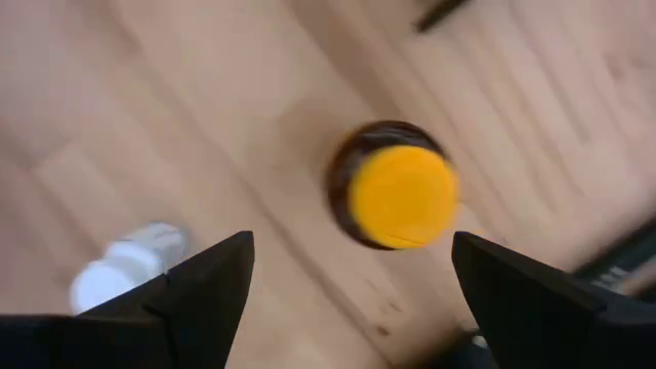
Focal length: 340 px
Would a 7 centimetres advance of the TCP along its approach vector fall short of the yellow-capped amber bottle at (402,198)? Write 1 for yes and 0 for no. 0
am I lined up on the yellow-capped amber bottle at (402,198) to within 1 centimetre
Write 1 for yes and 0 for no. 0
